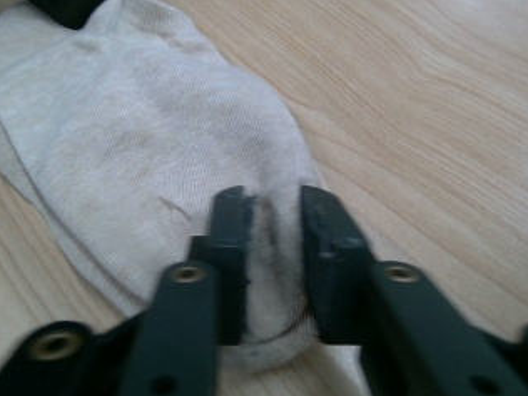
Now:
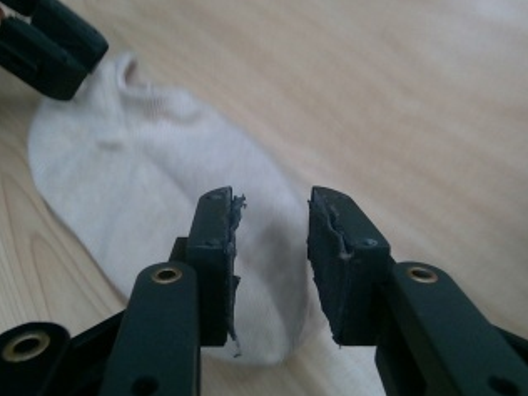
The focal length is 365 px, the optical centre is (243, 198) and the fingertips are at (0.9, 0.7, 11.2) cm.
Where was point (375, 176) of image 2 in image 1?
[402, 147]
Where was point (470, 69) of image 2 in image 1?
[513, 24]
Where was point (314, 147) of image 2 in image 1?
[327, 111]
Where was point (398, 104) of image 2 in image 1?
[428, 63]
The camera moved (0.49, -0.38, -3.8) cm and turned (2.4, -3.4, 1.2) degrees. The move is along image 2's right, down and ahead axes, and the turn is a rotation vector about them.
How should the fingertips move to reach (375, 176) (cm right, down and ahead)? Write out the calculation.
Same point in image 1: (402, 147)
Lens distortion: small
Corrected for the turn = (402, 147) rotated by (-2.4, 3.4, -1.2) degrees = (427, 158)
Disparity in x = 427 − 375 = 52 px
Pixels from centre = 427 − 243 = 184 px
Depth = (focal length × move right − pixels from centre × move ahead) / disparity = (365 × 0.49 − 184 × (-3.8)) / 52 = (178.85 − (-699.2)) / 52 = 878.05 / 52 = 16.9 cm
Right of the camera = (x − centre x) × depth / focal length = (375 − 243) × 16.9 / 365 = 6.1 cm
Down from the camera = (y − centre y) × depth / focal length = (176 − 198) × 16.9 / 365 = -1.0 cm
From the fingertips = (right, down, depth) − fingertips = (6.1, -1.0, 16.9) − (0.9, 0.7, 11.2) = (5.2, -1.7, 5.7) cm
Between the fingers? no
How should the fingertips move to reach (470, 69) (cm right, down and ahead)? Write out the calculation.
Same point in image 1: (513, 24)
Lens distortion: small
Corrected for the turn = (513, 24) rotated by (-2.4, 3.4, -1.2) degrees = (538, 29)
Disparity in x = 538 − 470 = 68 px
Pixels from centre = 538 − 243 = 295 px
Depth = (focal length × move right − pixels from centre × move ahead) / disparity = (365 × 0.49 − 295 × (-3.8)) / 68 = (178.85 − (-1121)) / 68 = 1299.85 / 68 = 19.1 cm
Right of the camera = (x − centre x) × depth / focal length = (470 − 243) × 19.1 / 365 = 11.9 cm
Down from the camera = (y − centre y) × depth / focal length = (69 − 198) × 19.1 / 365 = -6.8 cm
From the fingertips = (right, down, depth) − fingertips = (11.9, -6.8, 19.1) − (0.9, 0.7, 11.2) = (11.0, -7.5, 7.9) cm
Between the fingers? no
